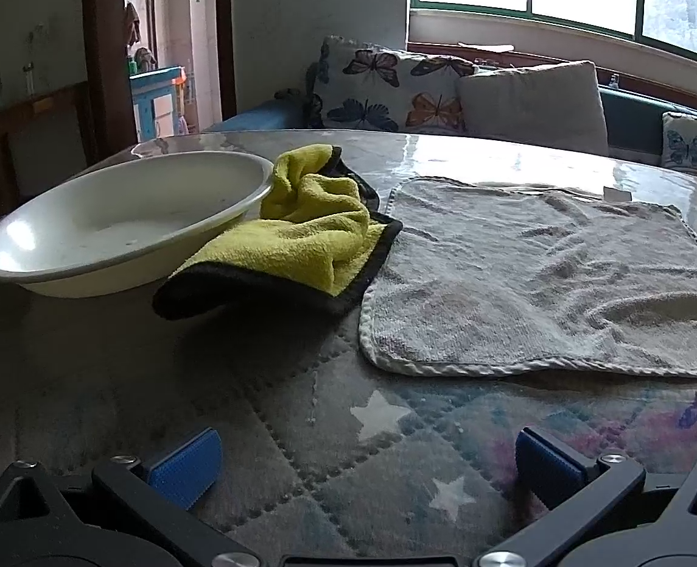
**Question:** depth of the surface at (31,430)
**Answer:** 0.16 m.

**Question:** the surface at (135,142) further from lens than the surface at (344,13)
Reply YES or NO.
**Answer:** YES.

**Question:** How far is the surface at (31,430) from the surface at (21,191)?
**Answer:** 3.03 m.

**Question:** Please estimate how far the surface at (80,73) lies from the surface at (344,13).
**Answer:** 1.43 m.

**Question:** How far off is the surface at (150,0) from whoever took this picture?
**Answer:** 3.17 m.

